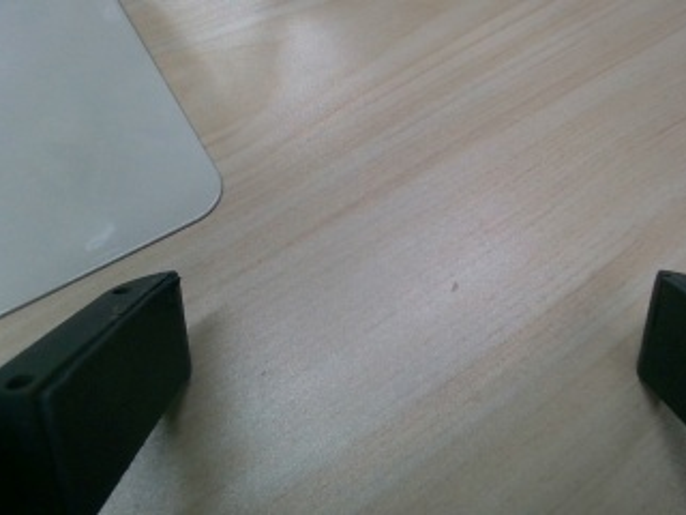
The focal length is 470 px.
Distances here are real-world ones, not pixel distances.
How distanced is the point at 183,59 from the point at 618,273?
13.4 cm

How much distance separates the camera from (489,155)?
0.122m

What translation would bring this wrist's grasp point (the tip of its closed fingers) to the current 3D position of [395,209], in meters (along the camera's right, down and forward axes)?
(-0.002, -0.020, 0.003)

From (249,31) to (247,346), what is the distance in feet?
0.330

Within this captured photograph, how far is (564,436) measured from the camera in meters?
0.090

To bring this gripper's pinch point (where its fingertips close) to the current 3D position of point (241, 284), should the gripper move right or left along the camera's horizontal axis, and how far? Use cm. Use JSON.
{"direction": "left", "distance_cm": 3.9}

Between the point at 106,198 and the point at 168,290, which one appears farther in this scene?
the point at 106,198

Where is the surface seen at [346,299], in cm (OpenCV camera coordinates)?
(0.1, 0.9, 10.6)

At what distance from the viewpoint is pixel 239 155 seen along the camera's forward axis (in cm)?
12.5

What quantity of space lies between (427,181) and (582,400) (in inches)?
2.44

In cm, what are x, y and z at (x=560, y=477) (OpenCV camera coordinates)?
(4.2, 4.2, 8.7)

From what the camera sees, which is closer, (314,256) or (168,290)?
(168,290)

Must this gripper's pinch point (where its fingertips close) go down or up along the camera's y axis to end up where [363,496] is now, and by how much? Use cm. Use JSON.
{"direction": "down", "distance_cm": 3.8}

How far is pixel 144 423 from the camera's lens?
7.3 centimetres

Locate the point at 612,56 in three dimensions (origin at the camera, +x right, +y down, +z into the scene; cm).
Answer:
(8.2, -6.1, 13.6)

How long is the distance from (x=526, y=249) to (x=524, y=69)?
61 millimetres

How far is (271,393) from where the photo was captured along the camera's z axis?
0.098 m

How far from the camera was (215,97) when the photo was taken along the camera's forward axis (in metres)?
0.135

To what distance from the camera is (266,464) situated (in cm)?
9.1

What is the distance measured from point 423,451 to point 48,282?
3.64 inches

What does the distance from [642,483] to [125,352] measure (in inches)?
3.74

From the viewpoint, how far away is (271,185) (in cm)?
12.1

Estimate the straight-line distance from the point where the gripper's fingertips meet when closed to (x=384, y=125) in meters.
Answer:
0.047

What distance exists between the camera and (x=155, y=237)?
115mm
